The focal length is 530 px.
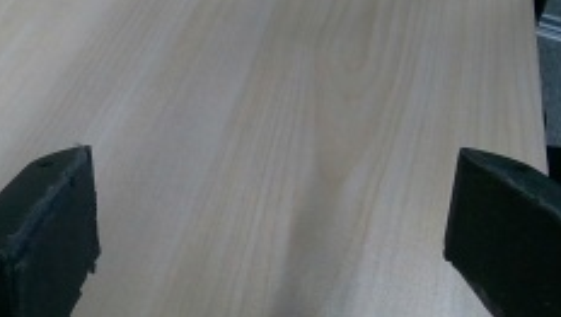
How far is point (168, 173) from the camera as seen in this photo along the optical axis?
0.506ft

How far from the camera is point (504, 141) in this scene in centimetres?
18.5

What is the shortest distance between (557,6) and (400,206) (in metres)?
1.445

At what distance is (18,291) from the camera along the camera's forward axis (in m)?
0.063

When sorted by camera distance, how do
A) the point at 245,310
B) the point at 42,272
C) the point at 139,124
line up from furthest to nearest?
the point at 139,124 → the point at 245,310 → the point at 42,272

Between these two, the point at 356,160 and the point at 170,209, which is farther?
the point at 356,160

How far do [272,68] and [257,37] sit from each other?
1.6 centimetres

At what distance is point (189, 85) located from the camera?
17.5cm

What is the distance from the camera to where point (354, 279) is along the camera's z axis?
0.479ft

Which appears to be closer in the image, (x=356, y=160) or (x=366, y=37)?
(x=356, y=160)

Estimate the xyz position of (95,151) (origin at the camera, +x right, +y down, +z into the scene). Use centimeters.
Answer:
(-5.6, -0.2, 15.4)

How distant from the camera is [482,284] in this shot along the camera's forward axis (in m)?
0.095

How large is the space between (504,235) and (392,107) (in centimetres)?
10.1

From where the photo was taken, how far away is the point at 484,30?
219 millimetres

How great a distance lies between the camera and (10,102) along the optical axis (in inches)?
6.22

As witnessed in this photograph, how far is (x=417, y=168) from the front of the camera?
0.172 meters

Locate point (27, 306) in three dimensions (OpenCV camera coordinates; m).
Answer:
(-0.033, 0.019, 0.065)

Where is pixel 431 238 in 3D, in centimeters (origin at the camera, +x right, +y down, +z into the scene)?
(4.3, 2.3, 15.8)

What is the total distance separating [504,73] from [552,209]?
13.9 centimetres

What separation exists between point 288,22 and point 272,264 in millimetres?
100

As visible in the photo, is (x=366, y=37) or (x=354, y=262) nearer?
(x=354, y=262)

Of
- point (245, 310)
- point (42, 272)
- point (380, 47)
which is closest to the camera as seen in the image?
point (42, 272)

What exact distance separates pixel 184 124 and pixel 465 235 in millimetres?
95
